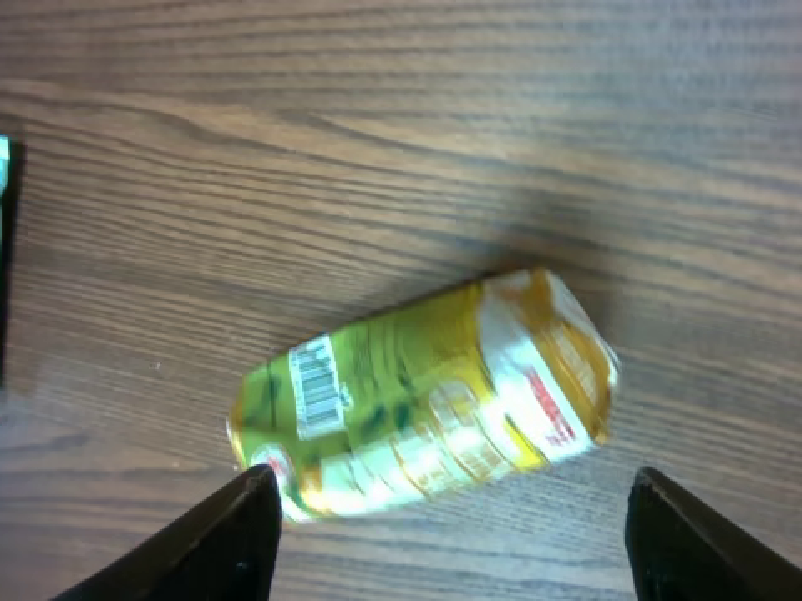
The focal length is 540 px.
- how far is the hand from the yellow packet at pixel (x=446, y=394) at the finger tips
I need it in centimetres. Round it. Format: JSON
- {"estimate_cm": 7}
